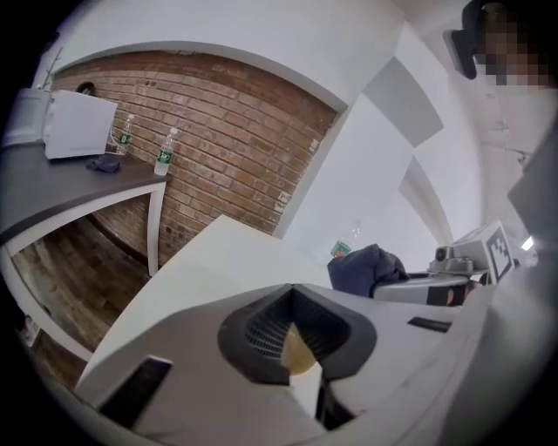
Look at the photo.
| greater camera distance (point (197, 282), point (289, 126)) | Point (289, 126) |
| point (292, 165) depth estimate | 0.607 metres |
| point (197, 282) to point (256, 106) dist | 0.700 metres |
| estimated depth of point (395, 230) | 0.818 metres |
| estimated 3D distance, point (292, 165) to point (395, 230) | 0.893 metres |
| straight-line distance point (323, 185) to point (289, 126) | 0.341 metres |
| point (256, 106) camera distance | 0.487 metres |
